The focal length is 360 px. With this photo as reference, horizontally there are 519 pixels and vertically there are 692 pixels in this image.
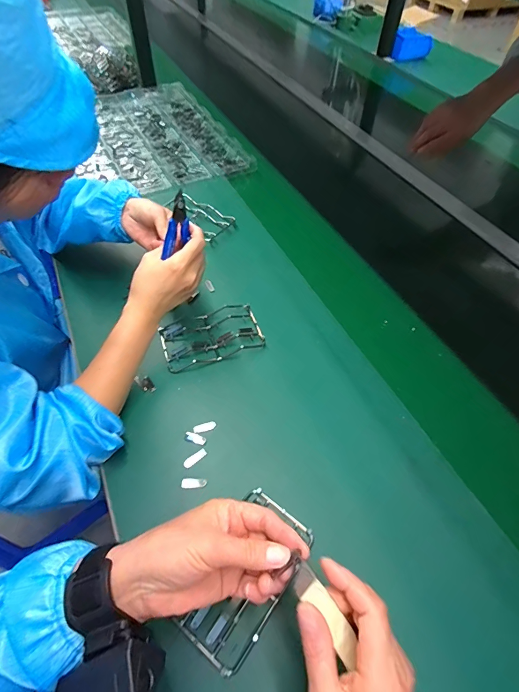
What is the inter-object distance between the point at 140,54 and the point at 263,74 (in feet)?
4.240

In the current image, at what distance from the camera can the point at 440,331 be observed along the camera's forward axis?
1.324 m

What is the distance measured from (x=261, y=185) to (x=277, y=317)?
1.263ft

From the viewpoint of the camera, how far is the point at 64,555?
28.3cm

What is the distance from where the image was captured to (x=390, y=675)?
222 mm

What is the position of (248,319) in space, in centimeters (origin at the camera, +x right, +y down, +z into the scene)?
(-1.7, -4.3, 58.4)

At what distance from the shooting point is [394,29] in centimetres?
128.3

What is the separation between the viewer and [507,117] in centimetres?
136.7

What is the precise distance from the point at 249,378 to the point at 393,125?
4.637 ft

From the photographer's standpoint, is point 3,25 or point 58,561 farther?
point 58,561

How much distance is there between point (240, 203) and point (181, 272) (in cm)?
39.9

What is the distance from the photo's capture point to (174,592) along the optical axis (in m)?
0.261

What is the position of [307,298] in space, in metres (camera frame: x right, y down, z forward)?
(0.083, -0.082, 0.625)

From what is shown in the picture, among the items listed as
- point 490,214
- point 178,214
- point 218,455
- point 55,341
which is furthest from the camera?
point 490,214

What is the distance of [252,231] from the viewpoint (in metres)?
0.724

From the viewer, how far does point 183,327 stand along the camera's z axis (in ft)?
1.848

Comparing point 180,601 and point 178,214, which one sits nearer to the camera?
point 180,601

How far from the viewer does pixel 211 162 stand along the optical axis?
0.860 metres

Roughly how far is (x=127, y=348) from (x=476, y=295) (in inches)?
47.83

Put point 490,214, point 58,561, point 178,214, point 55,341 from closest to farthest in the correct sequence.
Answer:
1. point 58,561
2. point 178,214
3. point 55,341
4. point 490,214

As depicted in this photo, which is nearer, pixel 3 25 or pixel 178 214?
pixel 3 25

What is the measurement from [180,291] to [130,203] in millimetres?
188

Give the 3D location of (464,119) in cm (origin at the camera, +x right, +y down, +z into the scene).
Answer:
(37.6, -41.6, 66.5)
